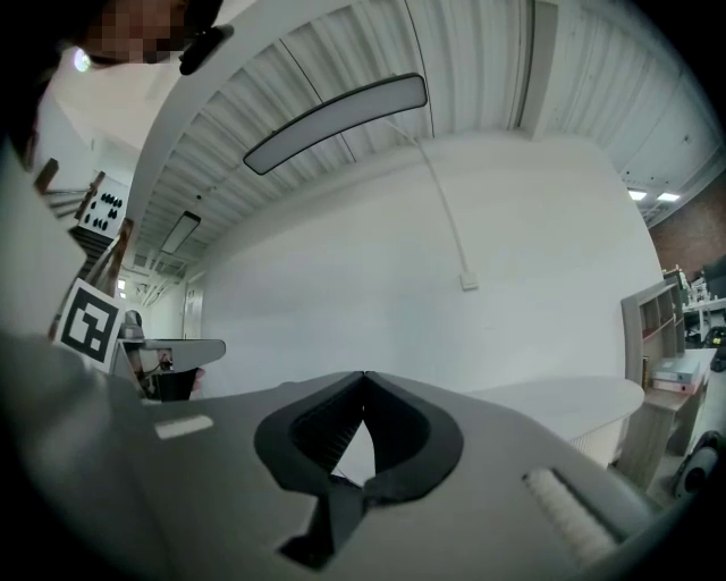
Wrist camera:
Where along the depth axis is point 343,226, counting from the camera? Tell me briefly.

The depth of point 343,226 is 119 cm.

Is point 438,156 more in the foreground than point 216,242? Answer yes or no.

Yes

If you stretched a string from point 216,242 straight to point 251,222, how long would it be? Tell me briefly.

The actual distance between point 216,242 and point 251,222 is close to 96 cm.

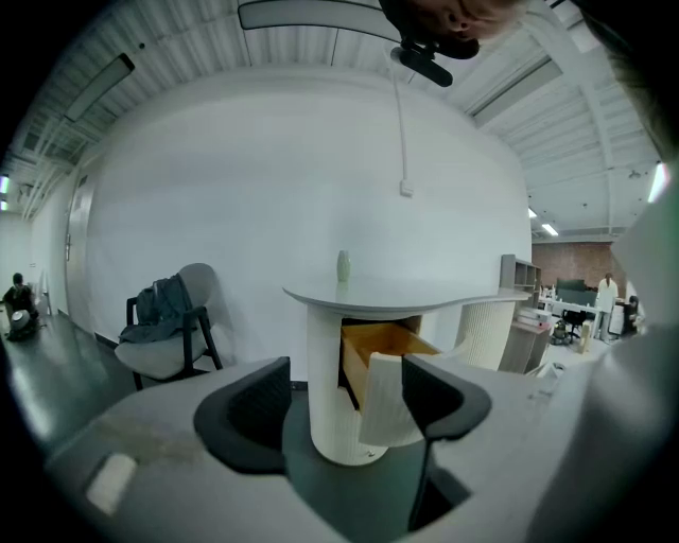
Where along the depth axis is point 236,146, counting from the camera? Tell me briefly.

The depth of point 236,146 is 71 cm.

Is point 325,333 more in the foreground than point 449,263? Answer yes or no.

Yes

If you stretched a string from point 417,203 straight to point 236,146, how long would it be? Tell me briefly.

The actual distance between point 417,203 and point 236,146 is close to 118 cm.

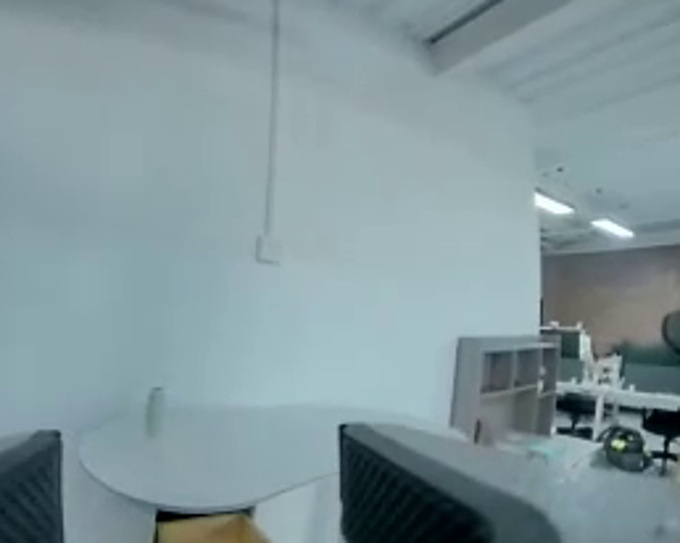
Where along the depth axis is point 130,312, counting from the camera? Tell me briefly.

The depth of point 130,312 is 111 cm.

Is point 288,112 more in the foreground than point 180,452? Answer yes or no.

No

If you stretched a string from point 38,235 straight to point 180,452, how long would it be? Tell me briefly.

The actual distance between point 38,235 and point 180,452 is close to 75 cm.

